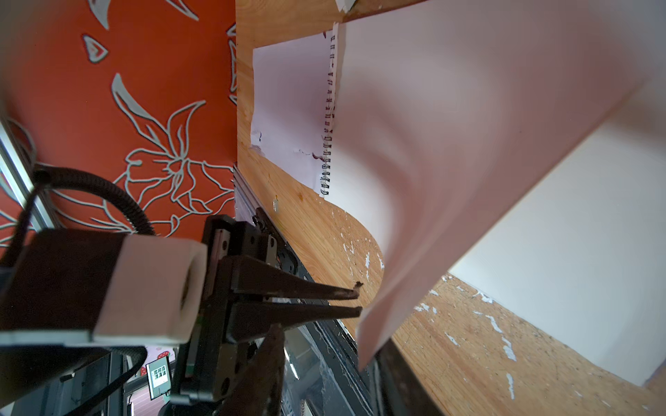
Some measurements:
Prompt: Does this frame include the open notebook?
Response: Yes.

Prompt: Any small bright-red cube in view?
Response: No.

